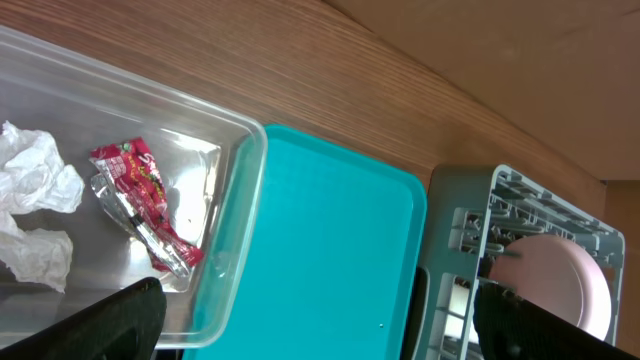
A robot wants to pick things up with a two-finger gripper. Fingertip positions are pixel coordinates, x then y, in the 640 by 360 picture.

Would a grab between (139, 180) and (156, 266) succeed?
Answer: No

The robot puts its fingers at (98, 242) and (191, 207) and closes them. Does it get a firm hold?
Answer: Yes

